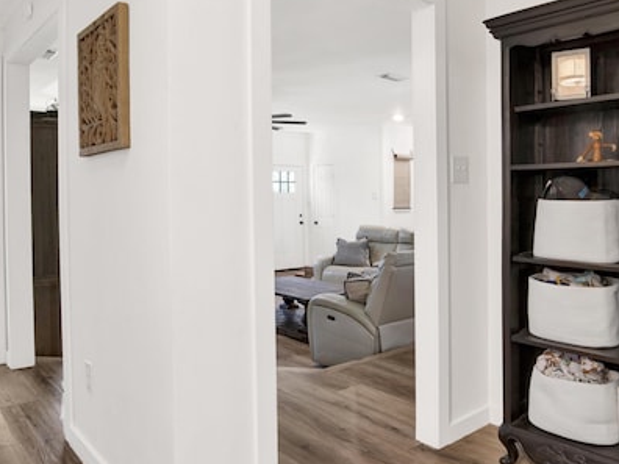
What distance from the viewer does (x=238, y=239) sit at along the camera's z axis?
1.86 metres

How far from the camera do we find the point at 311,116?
8.31 metres

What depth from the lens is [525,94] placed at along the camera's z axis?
8.09 feet

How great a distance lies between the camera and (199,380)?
1.80 m

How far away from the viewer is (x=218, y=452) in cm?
185

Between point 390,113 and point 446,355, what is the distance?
5956mm

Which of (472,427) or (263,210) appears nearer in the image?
(263,210)

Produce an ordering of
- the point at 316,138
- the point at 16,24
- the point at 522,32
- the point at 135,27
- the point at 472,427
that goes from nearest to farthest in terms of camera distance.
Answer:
the point at 135,27, the point at 522,32, the point at 472,427, the point at 16,24, the point at 316,138

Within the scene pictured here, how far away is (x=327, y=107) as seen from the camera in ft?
24.5

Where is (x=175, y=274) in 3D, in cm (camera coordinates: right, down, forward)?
(-40, 13, 174)

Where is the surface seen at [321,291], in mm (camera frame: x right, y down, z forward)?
(131, 621, 5955)

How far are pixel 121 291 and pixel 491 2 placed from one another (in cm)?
219

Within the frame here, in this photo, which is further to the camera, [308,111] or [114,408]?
[308,111]

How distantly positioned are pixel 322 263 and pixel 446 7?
5457 mm

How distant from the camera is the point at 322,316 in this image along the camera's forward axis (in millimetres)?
4498

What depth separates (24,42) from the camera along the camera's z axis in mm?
3315

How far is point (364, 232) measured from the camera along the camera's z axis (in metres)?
7.98

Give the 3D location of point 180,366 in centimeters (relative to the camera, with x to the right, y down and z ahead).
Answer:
(-39, 41, 176)

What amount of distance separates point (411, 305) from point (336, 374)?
0.97 metres

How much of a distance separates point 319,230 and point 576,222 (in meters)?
7.77

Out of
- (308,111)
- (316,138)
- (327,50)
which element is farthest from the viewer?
(316,138)

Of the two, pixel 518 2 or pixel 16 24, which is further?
pixel 16 24

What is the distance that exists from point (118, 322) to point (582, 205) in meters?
1.82
